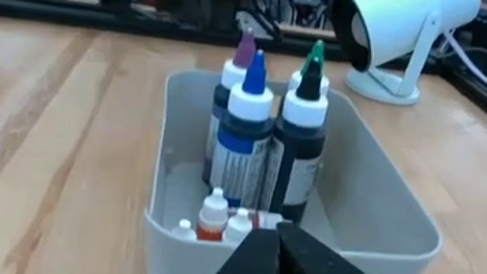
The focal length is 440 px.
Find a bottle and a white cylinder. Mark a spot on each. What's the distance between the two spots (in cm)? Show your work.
Bottle: pixel (247, 124), depth ≈ 27.5 cm
White cylinder: pixel (384, 4), depth ≈ 50.4 cm
Gap across the image ≈ 22.7 cm
Depth gap = 50.4 − 27.5 = 22.9 cm
Distance = √(gap across the image² + depth gap²) = √(22.7² + 22.9²) = 32.2 cm
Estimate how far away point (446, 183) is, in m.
0.419
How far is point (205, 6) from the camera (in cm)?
41.6
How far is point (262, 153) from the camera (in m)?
0.285
